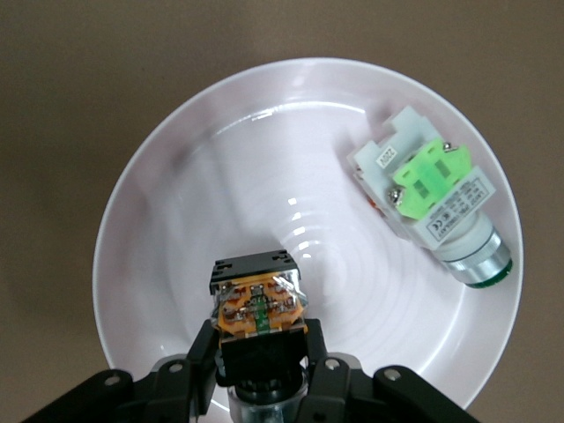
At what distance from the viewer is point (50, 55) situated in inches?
5.29

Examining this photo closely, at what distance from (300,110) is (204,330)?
0.338 feet

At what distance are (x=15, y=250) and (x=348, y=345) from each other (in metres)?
0.153

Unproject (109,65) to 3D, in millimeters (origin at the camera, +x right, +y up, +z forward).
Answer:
(-71, 60, 138)

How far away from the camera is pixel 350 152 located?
154mm

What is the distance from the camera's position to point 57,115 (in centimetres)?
13.7

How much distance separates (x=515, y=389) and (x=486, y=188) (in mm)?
127

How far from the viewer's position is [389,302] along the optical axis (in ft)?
0.543

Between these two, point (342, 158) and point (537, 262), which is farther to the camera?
point (537, 262)

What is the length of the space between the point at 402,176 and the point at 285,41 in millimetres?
76

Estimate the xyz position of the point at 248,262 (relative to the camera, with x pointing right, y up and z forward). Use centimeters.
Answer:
(-1.5, -2.0, 14.0)

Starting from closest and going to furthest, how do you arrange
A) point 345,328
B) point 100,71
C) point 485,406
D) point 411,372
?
point 411,372 < point 100,71 < point 345,328 < point 485,406

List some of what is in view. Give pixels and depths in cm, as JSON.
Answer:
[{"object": "orange switch", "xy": [260, 304], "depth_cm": 12.9}]

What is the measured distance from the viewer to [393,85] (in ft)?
0.460

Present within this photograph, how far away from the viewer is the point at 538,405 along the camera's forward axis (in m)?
0.189

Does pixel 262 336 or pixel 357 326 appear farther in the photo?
pixel 357 326

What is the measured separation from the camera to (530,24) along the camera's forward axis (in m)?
0.162

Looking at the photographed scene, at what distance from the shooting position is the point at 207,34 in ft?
0.465
